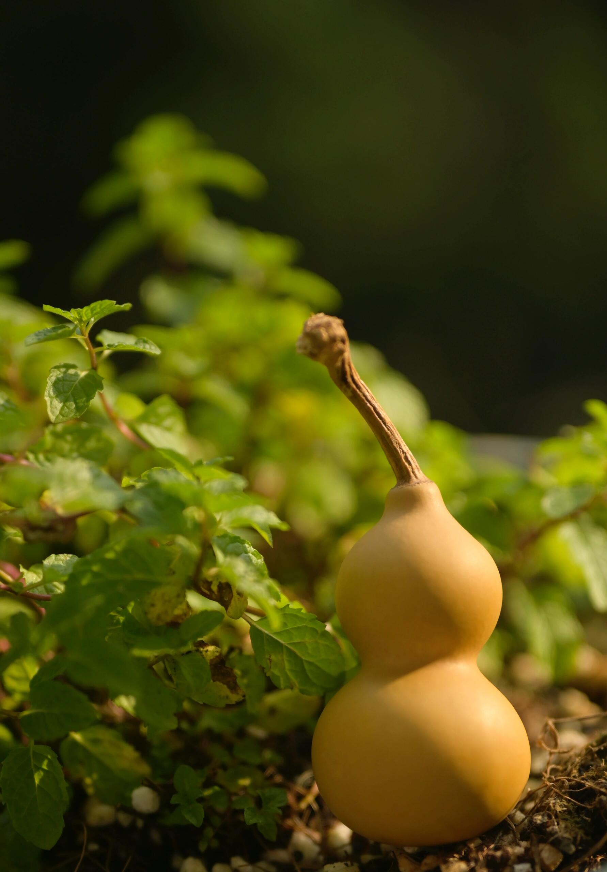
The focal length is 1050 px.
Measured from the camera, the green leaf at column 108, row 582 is 0.205 meters away.
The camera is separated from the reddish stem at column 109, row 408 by 0.270 meters.
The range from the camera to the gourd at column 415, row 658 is 0.225 meters.
